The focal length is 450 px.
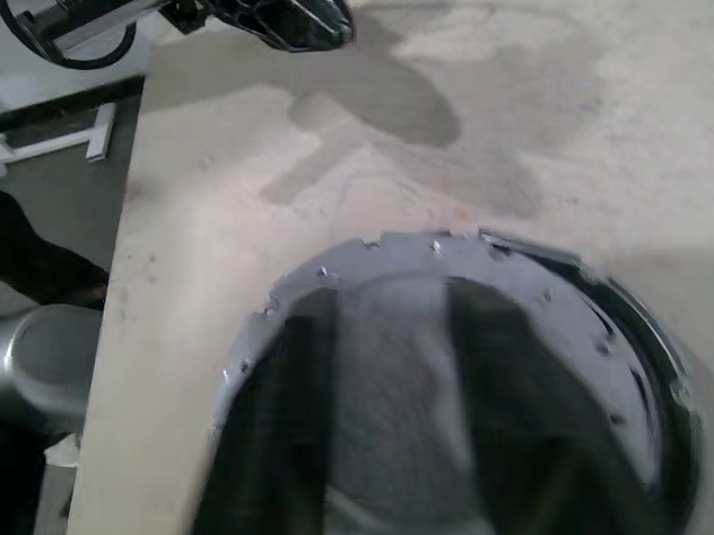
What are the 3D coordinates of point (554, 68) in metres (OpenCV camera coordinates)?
(0.084, -0.085, 0.189)

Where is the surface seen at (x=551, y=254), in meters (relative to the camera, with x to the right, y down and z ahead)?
(0.051, -0.003, 0.116)

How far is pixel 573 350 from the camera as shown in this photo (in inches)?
3.60

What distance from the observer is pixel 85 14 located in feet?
0.50

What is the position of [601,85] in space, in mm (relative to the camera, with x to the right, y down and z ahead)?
(99, -74, 179)

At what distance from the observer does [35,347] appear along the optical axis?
31.0cm

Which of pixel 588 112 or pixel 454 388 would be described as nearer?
pixel 454 388

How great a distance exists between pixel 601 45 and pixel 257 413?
209 millimetres

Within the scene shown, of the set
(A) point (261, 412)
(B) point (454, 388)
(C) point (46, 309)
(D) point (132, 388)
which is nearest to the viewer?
(A) point (261, 412)

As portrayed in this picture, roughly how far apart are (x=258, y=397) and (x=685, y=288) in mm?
132

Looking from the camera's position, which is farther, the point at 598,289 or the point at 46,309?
the point at 46,309

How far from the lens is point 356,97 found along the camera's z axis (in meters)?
0.20

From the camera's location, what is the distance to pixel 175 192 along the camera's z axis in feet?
0.66

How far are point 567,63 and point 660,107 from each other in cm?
4.2

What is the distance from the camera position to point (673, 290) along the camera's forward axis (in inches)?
5.24

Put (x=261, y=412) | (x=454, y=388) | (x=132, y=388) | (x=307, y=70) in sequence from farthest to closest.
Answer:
(x=307, y=70) → (x=132, y=388) → (x=454, y=388) → (x=261, y=412)

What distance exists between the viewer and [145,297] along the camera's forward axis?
17.4cm

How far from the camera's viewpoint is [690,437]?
0.293 ft

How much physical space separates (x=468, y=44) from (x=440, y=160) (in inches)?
2.82

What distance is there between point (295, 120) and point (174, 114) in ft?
0.23

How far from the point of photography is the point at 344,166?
0.610 feet

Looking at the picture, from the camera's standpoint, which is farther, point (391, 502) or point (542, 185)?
point (542, 185)

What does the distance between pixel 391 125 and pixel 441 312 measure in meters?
0.12
